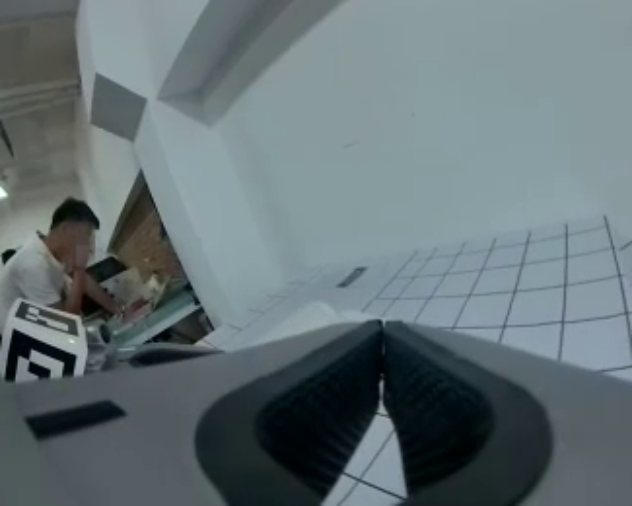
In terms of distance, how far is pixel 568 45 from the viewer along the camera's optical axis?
25.9 cm

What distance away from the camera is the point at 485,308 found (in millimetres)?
347

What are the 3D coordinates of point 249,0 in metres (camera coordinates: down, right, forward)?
(-0.602, -0.202, 0.572)

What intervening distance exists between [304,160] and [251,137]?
23.5 cm

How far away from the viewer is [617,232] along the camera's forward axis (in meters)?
0.337

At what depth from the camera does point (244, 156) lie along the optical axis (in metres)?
0.950

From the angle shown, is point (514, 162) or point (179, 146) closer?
point (514, 162)

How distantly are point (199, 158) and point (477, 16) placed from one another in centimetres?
94.8

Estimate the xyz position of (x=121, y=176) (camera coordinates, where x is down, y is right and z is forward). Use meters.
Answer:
(-0.438, -1.319, 1.842)

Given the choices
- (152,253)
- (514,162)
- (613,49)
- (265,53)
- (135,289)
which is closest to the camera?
(613,49)

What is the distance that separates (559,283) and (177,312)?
1471 millimetres

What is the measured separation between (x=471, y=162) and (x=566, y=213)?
7.72 inches

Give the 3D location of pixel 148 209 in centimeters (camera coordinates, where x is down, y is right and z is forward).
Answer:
(-25.5, -118.1, 202.0)

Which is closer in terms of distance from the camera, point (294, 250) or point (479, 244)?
point (479, 244)

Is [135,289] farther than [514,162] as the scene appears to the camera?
Yes

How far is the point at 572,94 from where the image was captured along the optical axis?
0.292 m

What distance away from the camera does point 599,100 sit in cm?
26.8

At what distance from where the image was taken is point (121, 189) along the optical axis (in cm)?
198.2

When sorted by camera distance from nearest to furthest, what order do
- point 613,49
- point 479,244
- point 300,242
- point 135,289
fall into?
point 613,49 < point 479,244 < point 300,242 < point 135,289

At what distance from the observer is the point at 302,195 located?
0.825 meters

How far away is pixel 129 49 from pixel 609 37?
1.326m

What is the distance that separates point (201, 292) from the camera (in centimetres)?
126.5

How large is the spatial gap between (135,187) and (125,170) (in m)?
0.126
